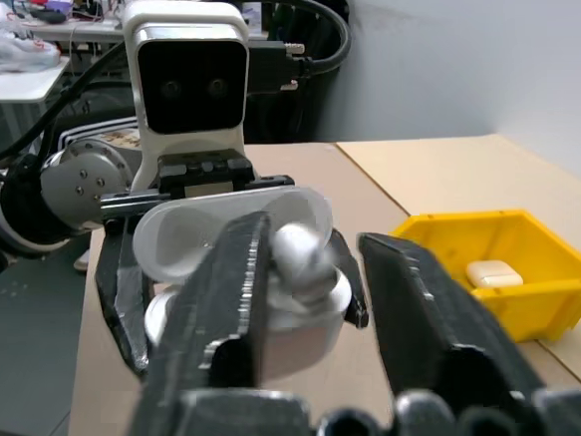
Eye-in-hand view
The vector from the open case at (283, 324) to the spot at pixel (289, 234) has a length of 23 millimeters.
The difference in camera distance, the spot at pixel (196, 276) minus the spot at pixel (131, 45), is -68 millimeters.
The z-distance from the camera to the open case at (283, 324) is 102 millimeters.
